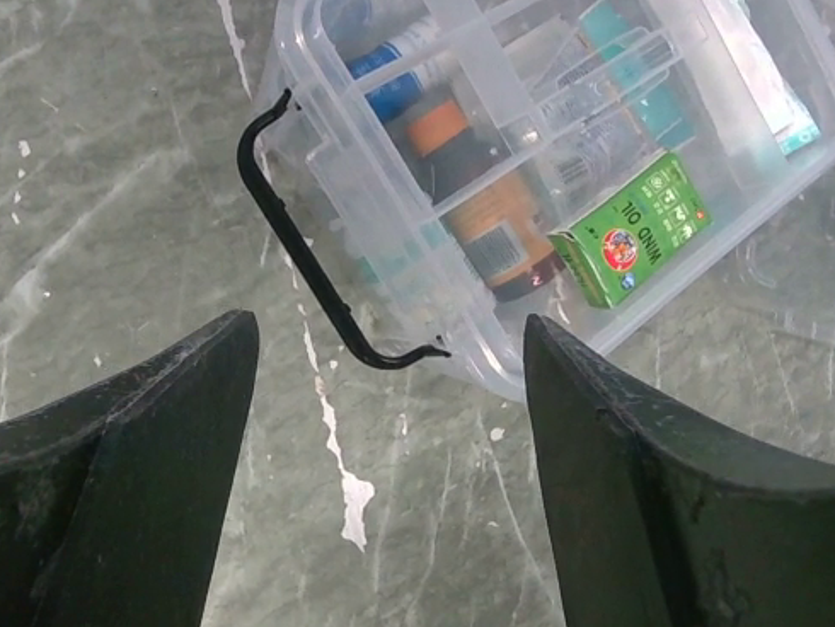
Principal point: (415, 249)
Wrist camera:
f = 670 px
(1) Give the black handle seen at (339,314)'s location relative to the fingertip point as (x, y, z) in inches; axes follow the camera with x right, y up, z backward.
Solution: [-1.2, -0.2, -4.2]
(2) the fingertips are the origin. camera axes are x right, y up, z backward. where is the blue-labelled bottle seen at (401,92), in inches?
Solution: [-0.3, 3.7, -6.6]
